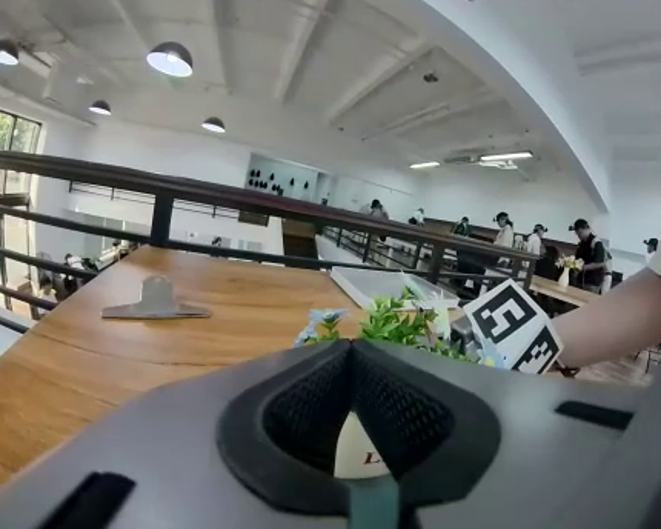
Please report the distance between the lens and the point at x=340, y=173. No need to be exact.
Roughly 604 centimeters from the viewpoint.
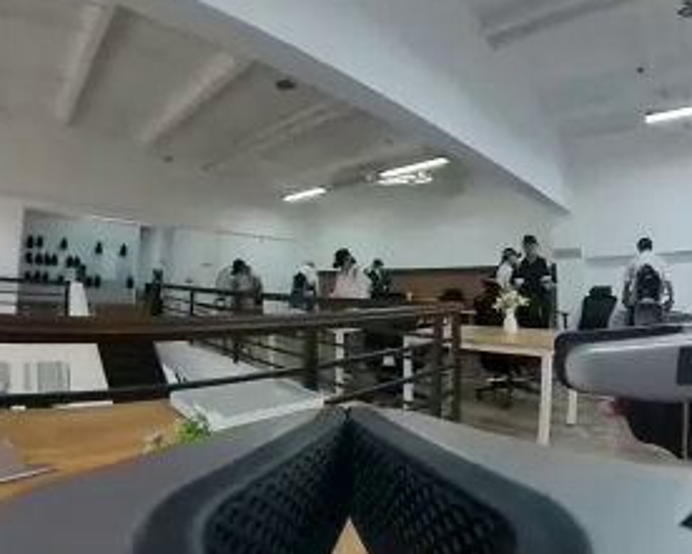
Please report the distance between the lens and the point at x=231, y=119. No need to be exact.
Roughly 508 centimeters from the viewpoint.
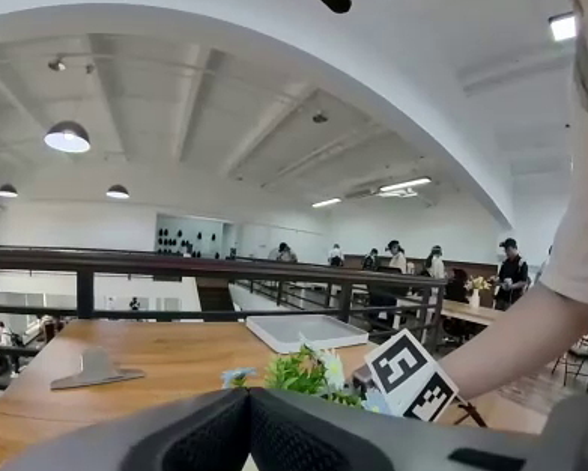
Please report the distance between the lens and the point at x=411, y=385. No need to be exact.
Roughly 18 centimeters from the viewpoint.
